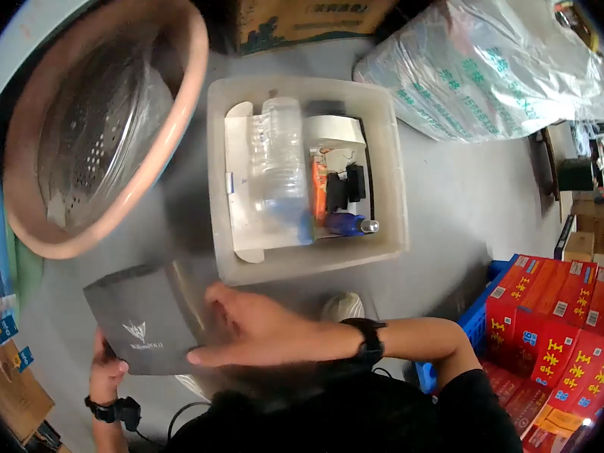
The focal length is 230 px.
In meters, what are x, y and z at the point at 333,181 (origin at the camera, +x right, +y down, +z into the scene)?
(0.064, -0.092, 0.463)

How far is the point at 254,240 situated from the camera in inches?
15.12

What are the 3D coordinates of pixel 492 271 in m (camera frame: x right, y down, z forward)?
(0.763, 0.180, 0.683)

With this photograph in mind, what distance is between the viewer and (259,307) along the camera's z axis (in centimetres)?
22.2

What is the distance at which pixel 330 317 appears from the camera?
1.669 feet

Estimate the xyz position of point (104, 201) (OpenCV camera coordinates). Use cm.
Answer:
(-33.5, -4.3, 28.5)

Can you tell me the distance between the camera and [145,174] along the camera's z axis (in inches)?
10.09

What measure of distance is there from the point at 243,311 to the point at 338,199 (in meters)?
0.315

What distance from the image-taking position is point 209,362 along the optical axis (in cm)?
18.1

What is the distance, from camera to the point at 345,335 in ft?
0.723

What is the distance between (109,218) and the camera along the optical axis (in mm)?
248

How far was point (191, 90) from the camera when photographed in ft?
0.865

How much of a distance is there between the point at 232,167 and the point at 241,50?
33.4 cm

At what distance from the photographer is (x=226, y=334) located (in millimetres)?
202
